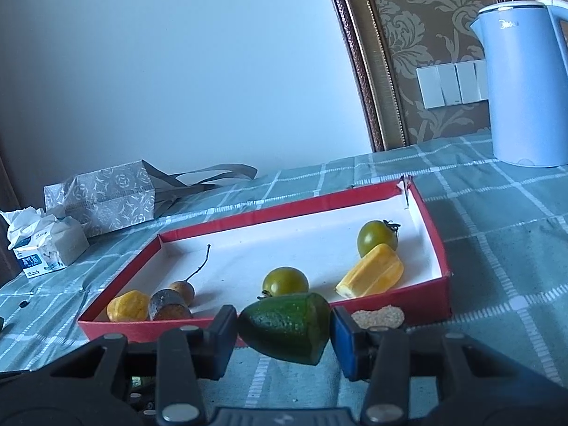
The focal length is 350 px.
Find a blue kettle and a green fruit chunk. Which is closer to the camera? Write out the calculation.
Blue kettle: at (538, 113), depth: about 35.7 cm
Green fruit chunk: at (289, 328), depth: about 12.7 cm
Compare the depths: 12.7 < 35.7
Closer: green fruit chunk
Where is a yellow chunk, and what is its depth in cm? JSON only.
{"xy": [377, 271], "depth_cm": 24.9}
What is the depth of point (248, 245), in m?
0.400
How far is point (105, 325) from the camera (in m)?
0.265
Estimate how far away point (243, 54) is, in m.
0.748
